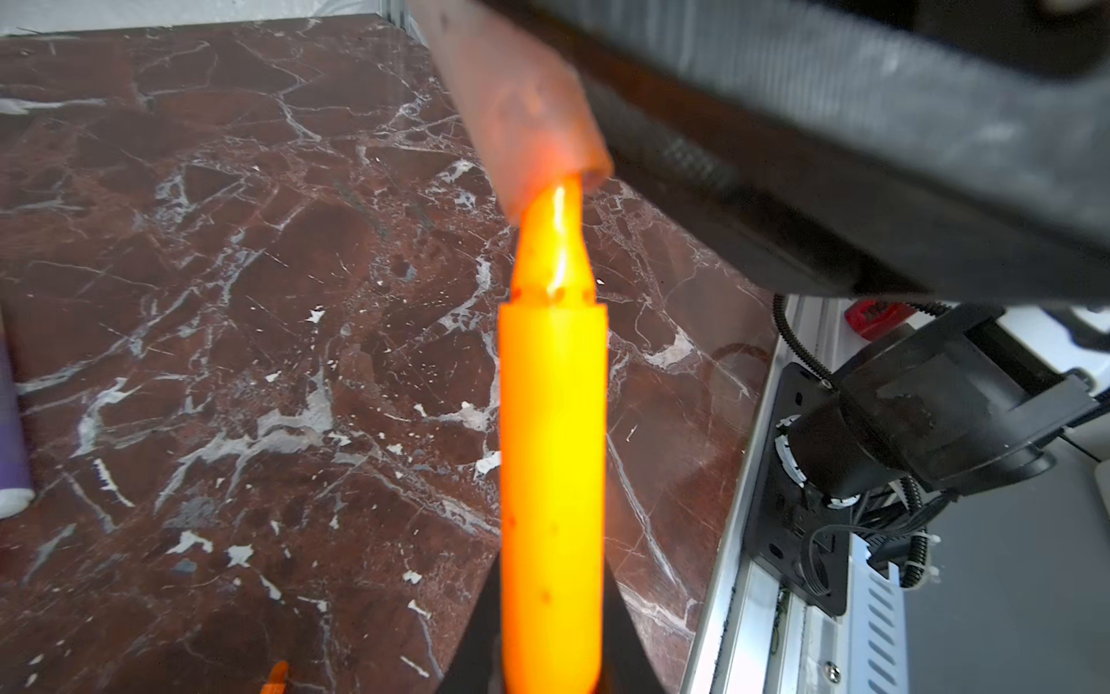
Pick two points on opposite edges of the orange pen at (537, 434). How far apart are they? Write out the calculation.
Physical size ~ 1.4 cm
Opposite edges: (500, 434), (606, 434)
Apparent size = 606 - 500 = 106 px
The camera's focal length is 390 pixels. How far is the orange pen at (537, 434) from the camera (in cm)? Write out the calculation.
Distance from the camera = focal length * physical size / apparent size = 390 * 1.4 / 106 = 5.2 cm
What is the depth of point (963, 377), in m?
0.202
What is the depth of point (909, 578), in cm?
29.1
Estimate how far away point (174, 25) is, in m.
0.424
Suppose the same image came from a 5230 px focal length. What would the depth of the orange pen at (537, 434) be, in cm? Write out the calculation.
Distance from the camera = focal length * physical size / apparent size = 5230 * 1.4 / 106 = 69.1 cm
